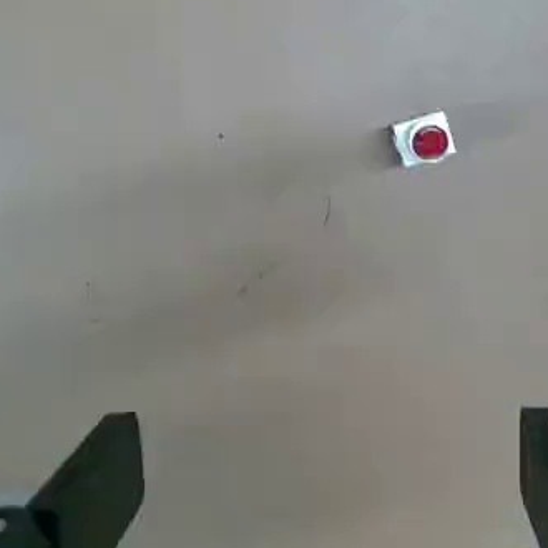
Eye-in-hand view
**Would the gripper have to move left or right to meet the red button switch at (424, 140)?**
Should be right.

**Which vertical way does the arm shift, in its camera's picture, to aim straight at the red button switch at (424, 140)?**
Go up to aim at the red button switch at (424, 140).

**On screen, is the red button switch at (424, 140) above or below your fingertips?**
The red button switch at (424, 140) appears above the fingertips in the picture.

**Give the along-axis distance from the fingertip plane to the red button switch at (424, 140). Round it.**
The red button switch at (424, 140): 11 inches.

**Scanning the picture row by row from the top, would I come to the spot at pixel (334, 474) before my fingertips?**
No.

